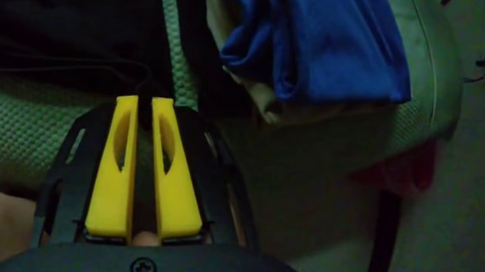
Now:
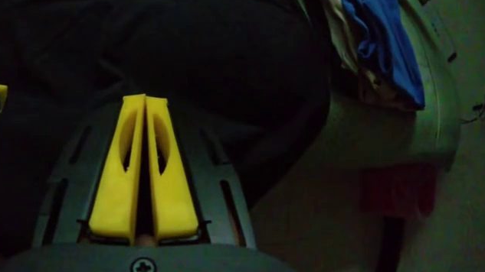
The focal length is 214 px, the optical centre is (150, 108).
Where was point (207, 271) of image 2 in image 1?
on the gripper
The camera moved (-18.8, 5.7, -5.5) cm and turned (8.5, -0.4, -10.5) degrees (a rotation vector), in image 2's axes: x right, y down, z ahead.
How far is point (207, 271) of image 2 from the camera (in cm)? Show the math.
Match in image 1: it moves with the camera, so can't triangulate
Estimated depth ≈ 4.3 cm
